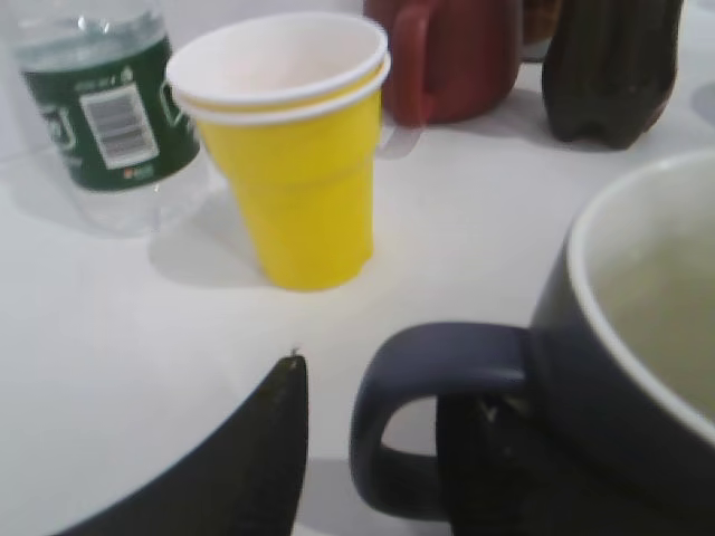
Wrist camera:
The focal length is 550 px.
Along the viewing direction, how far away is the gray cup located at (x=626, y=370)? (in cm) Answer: 7.6
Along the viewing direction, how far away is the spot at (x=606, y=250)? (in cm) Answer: 10.7
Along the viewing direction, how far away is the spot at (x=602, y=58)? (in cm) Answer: 24.5
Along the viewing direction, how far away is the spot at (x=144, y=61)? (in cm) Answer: 21.1
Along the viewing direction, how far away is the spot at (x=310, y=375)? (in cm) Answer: 18.0
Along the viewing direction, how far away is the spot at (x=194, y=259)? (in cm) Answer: 23.1
